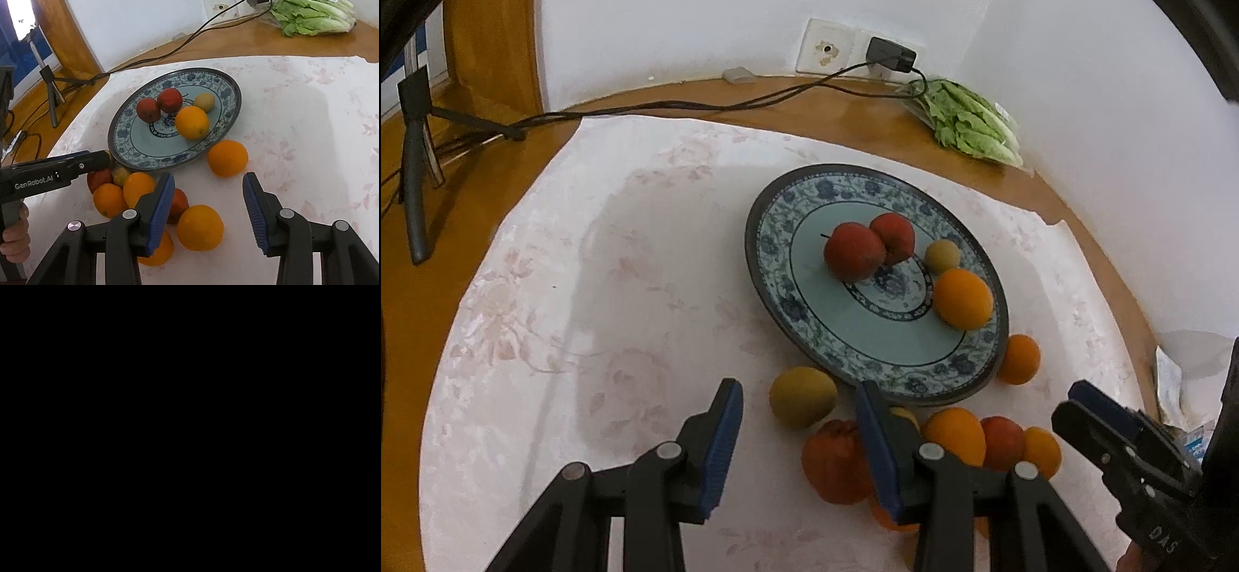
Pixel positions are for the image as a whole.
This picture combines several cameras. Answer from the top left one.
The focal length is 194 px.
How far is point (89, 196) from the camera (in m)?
0.187
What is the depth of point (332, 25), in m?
0.290
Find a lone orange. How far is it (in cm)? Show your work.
Position in the image: (227, 158)
Edge pixels: (210, 167), (246, 149)
Apparent size = √((246 − 210)² + (167 − 149)²) = 40 px
True size ≈ 3.4 cm
Distance from the camera = focal length × true size ÷ apparent size = 194 × 3.4 ÷ 40 = 16.5 cm
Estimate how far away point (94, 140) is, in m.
0.257
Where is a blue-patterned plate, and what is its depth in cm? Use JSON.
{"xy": [144, 138], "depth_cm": 22.5}
